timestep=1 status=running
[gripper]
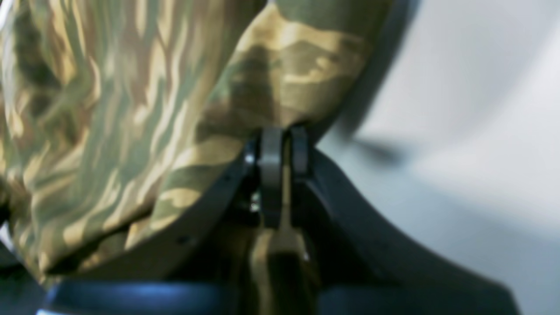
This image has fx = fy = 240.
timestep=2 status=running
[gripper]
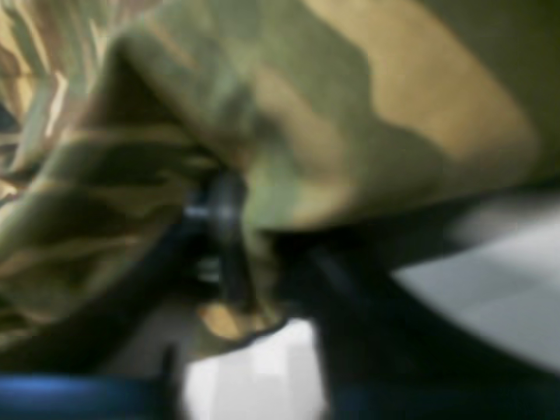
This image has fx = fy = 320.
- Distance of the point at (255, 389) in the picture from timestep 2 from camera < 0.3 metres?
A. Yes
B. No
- A
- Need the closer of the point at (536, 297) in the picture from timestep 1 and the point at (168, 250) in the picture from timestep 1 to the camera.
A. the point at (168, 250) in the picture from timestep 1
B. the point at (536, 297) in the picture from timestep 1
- A
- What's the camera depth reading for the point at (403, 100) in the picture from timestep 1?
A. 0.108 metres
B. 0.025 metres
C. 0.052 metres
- A
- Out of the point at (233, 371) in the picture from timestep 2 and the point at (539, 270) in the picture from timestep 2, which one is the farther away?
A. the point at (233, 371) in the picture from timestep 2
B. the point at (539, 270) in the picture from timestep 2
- A
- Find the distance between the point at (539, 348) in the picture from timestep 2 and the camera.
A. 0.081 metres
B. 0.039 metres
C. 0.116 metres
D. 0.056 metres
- A
